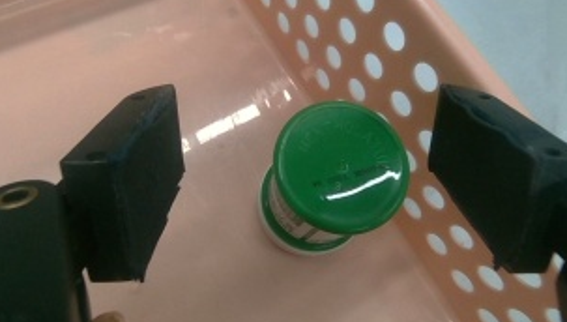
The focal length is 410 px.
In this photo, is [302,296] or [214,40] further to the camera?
[214,40]

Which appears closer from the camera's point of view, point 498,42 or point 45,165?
point 45,165

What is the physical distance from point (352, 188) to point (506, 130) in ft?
0.146

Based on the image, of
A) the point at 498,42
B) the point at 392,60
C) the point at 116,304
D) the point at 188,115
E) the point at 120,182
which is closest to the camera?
the point at 120,182

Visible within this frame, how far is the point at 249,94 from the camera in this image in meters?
0.176

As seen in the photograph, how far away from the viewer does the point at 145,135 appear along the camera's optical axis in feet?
0.268

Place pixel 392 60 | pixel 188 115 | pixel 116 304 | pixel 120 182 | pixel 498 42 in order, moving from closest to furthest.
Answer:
pixel 120 182 < pixel 392 60 < pixel 116 304 < pixel 188 115 < pixel 498 42

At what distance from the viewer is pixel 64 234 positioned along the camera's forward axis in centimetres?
6.4

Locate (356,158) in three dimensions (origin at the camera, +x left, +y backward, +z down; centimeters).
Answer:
(-2.1, -11.5, -0.1)

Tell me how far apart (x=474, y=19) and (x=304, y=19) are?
10.9 centimetres

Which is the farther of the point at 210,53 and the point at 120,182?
the point at 210,53

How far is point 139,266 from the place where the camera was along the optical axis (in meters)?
0.080

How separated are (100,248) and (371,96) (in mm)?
97

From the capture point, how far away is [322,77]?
0.159 metres

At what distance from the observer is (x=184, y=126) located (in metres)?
0.168

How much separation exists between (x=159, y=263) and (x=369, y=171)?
86 millimetres

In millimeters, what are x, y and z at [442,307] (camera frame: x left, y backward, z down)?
(-62, -160, 57)

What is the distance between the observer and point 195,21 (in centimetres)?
18.3

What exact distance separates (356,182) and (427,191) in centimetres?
3.7

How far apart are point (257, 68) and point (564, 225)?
0.135 m

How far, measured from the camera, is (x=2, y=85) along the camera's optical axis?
162mm

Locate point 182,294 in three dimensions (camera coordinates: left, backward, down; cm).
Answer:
(3.7, -15.0, 4.8)

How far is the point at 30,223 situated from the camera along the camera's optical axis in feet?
0.215
